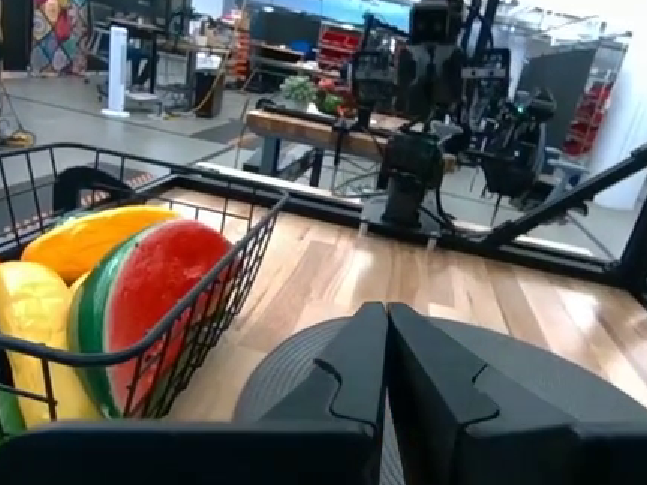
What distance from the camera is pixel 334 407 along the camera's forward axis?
0.061 metres

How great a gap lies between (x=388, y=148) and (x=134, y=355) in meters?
0.582

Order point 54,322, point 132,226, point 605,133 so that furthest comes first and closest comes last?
point 605,133
point 132,226
point 54,322

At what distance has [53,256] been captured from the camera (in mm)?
361

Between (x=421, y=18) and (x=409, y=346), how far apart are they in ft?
2.030

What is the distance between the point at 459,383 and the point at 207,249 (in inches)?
11.58

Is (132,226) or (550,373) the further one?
(550,373)

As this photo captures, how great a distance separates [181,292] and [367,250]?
40.6cm

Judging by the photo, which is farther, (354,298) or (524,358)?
(354,298)

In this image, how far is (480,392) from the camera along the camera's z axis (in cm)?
6.4

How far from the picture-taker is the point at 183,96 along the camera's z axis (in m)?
5.306

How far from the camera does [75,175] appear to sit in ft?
2.137

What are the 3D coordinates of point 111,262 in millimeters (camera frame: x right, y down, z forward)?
(-121, 12, 284)

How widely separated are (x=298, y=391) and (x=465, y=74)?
60.1 cm

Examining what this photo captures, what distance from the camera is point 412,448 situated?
8.1 cm

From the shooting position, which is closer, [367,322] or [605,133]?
[367,322]

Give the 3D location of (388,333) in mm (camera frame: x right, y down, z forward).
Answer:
(12, 16, 87)

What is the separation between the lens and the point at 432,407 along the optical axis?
70 millimetres

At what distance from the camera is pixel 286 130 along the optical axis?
1.783 meters

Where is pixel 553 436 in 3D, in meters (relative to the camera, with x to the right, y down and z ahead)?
(0.019, 0.016, 0.039)

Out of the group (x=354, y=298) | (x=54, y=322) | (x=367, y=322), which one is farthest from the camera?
(x=354, y=298)

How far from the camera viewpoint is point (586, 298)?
2.203 feet

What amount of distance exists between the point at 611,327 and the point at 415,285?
255 millimetres
